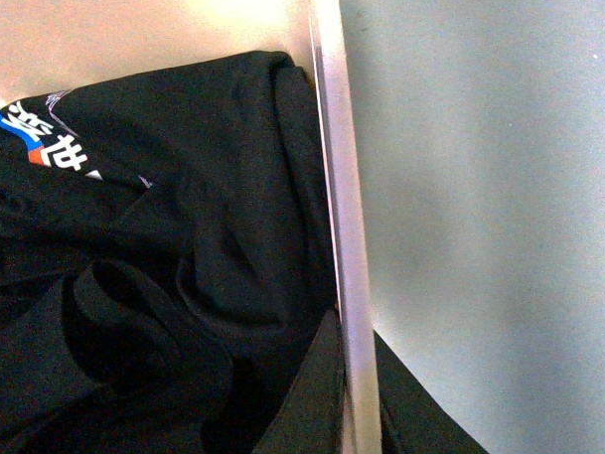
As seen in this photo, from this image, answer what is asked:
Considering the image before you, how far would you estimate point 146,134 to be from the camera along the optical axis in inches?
8.70

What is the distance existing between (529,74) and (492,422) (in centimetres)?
26.7

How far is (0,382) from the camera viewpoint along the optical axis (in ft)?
0.66

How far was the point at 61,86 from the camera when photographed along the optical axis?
9.84 inches

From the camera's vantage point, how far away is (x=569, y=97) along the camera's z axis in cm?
30.0

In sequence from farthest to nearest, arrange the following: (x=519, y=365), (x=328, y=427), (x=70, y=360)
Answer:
(x=519, y=365) > (x=70, y=360) > (x=328, y=427)

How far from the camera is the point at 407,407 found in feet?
0.22

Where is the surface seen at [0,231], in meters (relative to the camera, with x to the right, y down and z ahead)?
(-0.193, 0.003, 0.250)

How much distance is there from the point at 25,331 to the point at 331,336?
0.645 feet

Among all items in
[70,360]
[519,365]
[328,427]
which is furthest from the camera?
[519,365]

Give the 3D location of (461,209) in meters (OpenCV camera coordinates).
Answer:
(0.124, -0.014, 0.308)

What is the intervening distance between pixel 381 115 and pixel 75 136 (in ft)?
0.74

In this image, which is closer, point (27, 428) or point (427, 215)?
point (27, 428)

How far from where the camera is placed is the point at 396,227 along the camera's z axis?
0.32 meters

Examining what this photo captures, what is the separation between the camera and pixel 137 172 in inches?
9.44

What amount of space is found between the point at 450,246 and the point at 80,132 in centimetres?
26.9

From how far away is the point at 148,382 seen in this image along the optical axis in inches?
8.83

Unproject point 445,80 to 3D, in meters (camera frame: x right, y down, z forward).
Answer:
(0.115, -0.118, 0.319)

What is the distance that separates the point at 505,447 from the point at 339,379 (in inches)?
11.23

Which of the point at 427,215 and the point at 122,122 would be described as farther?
the point at 427,215

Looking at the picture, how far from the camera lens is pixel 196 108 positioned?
21.1 cm

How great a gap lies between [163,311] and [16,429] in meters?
0.09
